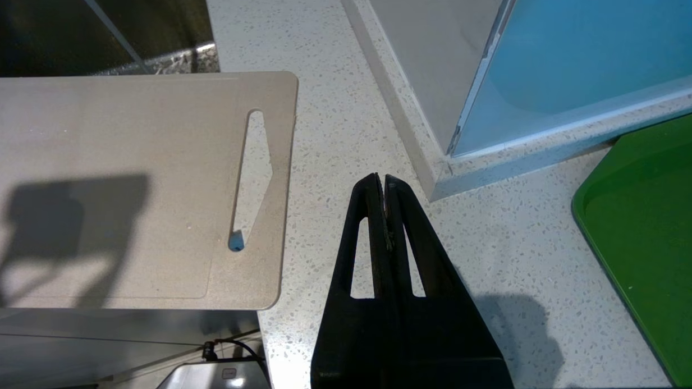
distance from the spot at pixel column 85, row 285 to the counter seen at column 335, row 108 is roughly 29 centimeters
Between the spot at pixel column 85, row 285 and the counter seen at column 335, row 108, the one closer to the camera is the spot at pixel column 85, row 285.
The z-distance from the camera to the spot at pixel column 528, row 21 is 19 centimeters.
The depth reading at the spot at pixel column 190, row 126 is 38 centimeters.
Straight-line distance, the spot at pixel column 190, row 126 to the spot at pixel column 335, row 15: 22 centimeters.
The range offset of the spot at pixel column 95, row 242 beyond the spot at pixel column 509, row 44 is 13 centimeters.
